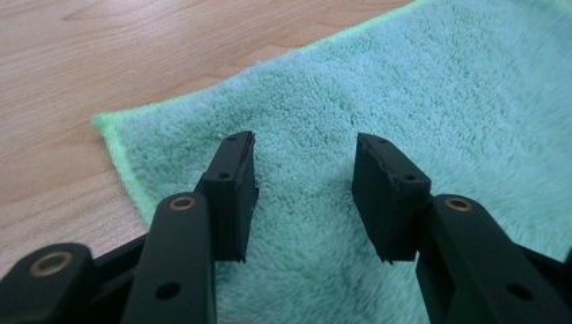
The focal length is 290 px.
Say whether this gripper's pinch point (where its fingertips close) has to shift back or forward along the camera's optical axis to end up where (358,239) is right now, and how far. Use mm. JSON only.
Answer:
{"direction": "back", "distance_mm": 19}

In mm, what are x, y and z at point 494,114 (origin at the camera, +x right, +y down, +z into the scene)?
(97, -22, 134)

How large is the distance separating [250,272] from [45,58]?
4.55 inches

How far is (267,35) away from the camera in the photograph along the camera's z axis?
139 millimetres

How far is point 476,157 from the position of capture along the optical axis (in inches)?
4.73

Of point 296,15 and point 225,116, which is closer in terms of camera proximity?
point 225,116

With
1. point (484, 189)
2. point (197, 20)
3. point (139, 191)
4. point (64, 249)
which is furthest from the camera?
point (197, 20)

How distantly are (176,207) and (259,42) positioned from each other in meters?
0.096

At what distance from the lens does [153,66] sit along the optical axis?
0.122 metres

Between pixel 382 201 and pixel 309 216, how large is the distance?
2.6cm

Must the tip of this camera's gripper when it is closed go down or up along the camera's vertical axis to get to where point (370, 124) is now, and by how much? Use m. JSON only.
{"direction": "up", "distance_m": 0.021}

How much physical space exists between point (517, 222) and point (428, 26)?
107 millimetres

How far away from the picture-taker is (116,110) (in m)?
0.111

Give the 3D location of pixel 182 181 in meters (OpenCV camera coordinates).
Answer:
(-0.033, 0.007, 0.094)

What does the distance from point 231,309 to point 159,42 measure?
4.39 inches

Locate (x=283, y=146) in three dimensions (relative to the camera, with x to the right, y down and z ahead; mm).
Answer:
(0, -5, 105)

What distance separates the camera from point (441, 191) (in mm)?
109

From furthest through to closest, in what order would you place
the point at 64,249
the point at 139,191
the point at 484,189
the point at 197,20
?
the point at 197,20, the point at 484,189, the point at 139,191, the point at 64,249

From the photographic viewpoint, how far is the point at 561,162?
0.419ft

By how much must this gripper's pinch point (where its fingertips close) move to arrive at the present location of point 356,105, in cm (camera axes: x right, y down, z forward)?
(1.9, -2.9, 0.7)

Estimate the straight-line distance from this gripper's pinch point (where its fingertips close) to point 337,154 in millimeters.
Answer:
14

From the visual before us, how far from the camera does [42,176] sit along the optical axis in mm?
98

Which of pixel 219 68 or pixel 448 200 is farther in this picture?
pixel 219 68

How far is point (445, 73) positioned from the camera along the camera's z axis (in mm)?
141

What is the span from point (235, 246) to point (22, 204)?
0.075 metres

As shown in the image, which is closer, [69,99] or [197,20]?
[69,99]

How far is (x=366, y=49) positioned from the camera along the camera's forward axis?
0.453ft
